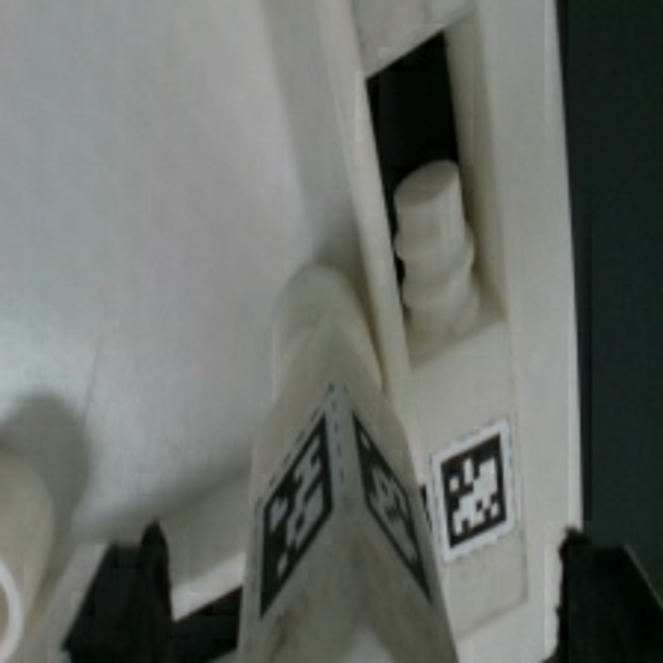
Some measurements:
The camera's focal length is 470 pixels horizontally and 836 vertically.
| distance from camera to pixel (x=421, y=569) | 9.3 centimetres |
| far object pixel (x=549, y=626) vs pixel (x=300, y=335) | pixel (x=549, y=626) |
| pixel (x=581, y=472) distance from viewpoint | 19.4 centimetres |
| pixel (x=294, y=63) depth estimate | 14.0 centimetres |
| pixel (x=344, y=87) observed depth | 11.7 centimetres |
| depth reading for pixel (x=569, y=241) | 13.5 centimetres |
